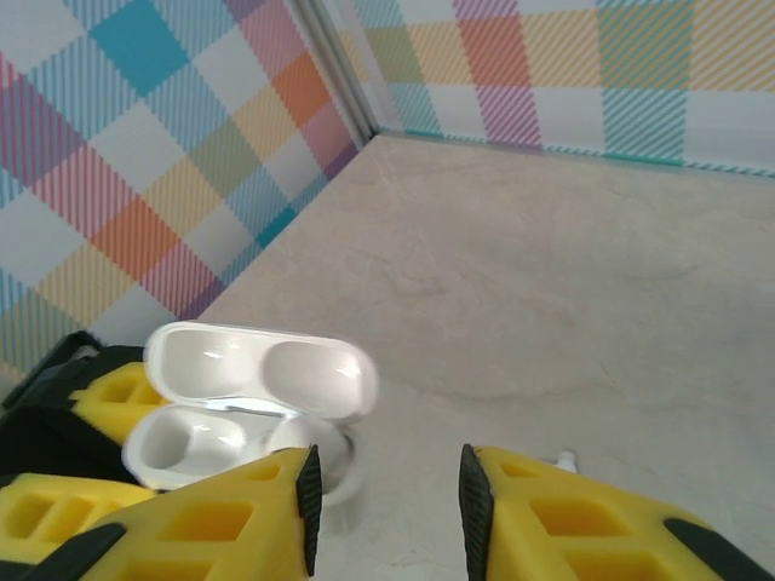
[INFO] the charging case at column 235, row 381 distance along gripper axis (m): 0.029
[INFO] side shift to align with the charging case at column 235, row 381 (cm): left 3.8
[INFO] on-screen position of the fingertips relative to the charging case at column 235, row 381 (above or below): below
